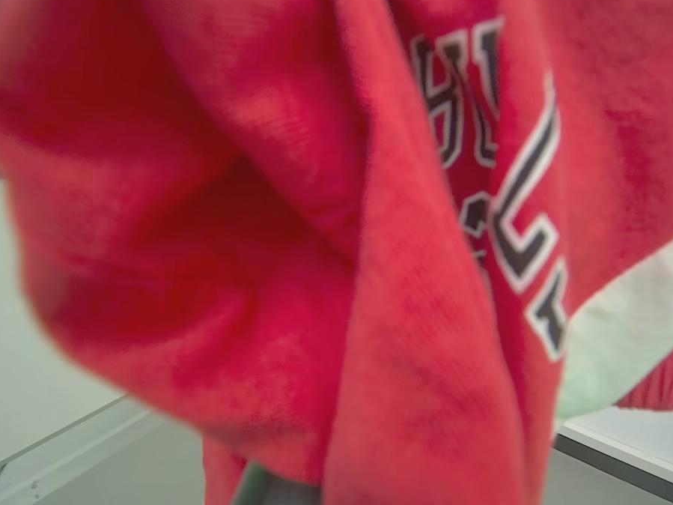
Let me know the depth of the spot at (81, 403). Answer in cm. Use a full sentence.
The distance between the lens and the spot at (81, 403) is 65.4 cm.
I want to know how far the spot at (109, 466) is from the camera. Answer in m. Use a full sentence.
Looking through the camera, the spot at (109, 466) is about 0.609 m away.
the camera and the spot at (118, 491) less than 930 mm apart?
yes
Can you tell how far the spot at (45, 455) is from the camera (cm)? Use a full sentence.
In this image, the depth of the spot at (45, 455) is roughly 60.5 cm.
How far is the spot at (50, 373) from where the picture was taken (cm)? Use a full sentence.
From the lens, the spot at (50, 373) is about 60.4 cm away.
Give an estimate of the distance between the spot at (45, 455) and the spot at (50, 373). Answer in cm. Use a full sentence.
Measured point to point, the spot at (45, 455) and the spot at (50, 373) are 14.6 cm apart.
